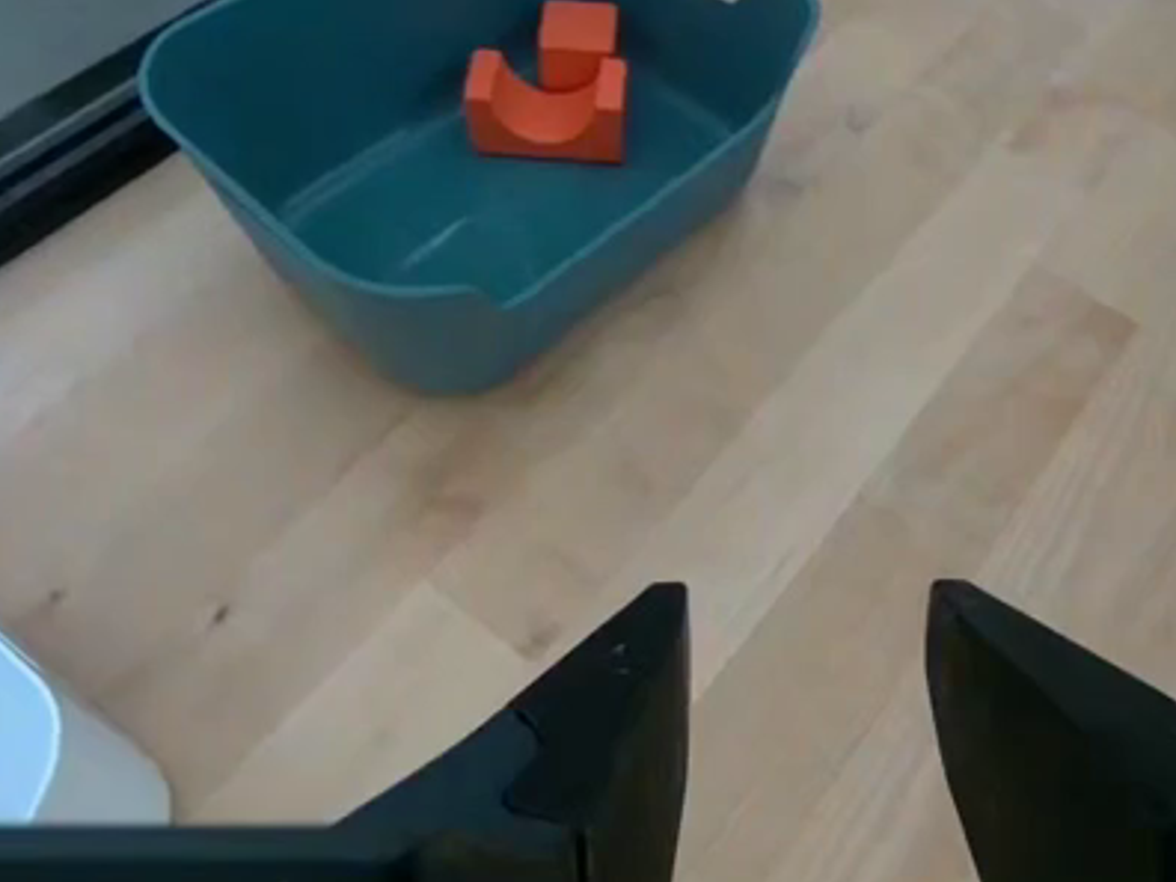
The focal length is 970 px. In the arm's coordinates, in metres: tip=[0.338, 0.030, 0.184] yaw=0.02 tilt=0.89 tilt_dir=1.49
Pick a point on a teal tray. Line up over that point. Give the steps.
Teal tray: pixel (467, 313)
Going straight down, the gripper lands at: (669, 874)
Offset right in the picture ≈ -0.068 m
Offset up in the picture ≈ 0.144 m
Picture right, in the arm's axes = (cos(yaw), sin(yaw)) = (cos(0.02), sin(0.02)) = (1.000, 0.020)
Picture up, in the arm's axes = (-sin(yaw), cos(yaw)) = (-0.020, 1.000)
Move = offset right × picture right + offset up × picture up = -0.068 × (1.000, 0.020) + 0.144 × (-0.020, 1.000) = (-0.071, 0.143) m
Target = tip + move = (0.338, 0.030) + (-0.071, 0.143) = (0.267, 0.173) m
Length of the move = √((-0.071)² + 0.143²) = 0.160 m
Already lined up (within 0.02 m)? 0.160 ≥ 0.02, so no
